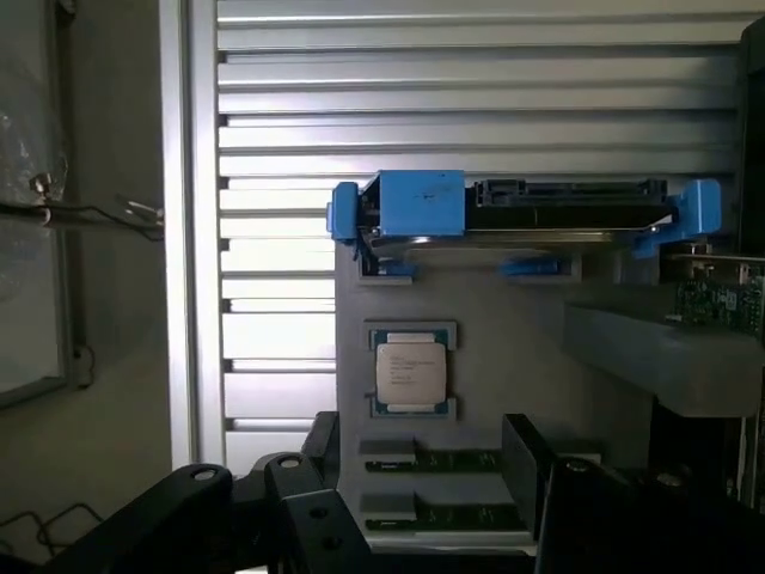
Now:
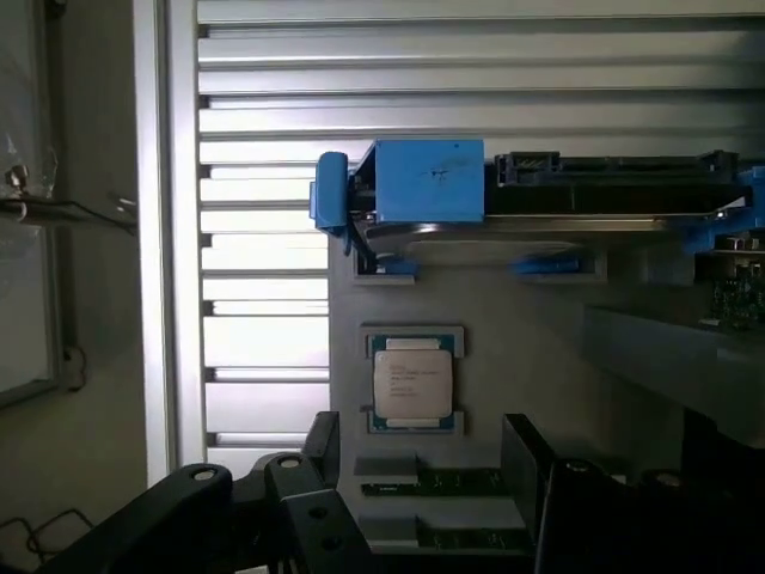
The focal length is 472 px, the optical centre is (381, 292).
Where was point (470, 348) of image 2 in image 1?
[462, 341]
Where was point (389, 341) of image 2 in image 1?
[389, 335]
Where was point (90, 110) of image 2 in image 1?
[98, 115]
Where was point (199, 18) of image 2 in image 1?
[218, 45]
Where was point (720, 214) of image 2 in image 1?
[653, 228]
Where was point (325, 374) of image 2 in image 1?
[333, 366]
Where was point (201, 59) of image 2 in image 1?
[220, 82]
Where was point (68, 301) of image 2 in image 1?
[77, 301]
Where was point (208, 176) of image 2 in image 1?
[226, 187]
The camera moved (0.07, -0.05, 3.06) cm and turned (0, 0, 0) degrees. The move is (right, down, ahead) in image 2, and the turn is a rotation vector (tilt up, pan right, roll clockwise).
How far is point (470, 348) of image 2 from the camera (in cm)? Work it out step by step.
Same point in image 1: (462, 341)
Lens distortion: small
Without the rotation = (462, 341) rotated by (0, 0, 0) degrees = (462, 341)
Disparity in x = 462 - 470 = -8 px, too small to triangulate
Estimated depth ≈ 26.5 cm
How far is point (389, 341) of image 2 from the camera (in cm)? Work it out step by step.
Same point in image 1: (389, 335)
Lens distortion: small
Without the rotation = (389, 335) rotated by (0, 0, 0) degrees = (389, 335)
Disparity in y = 335 - 341 = -6 px, too small to triangulate
Estimated depth ≈ 25.5 cm
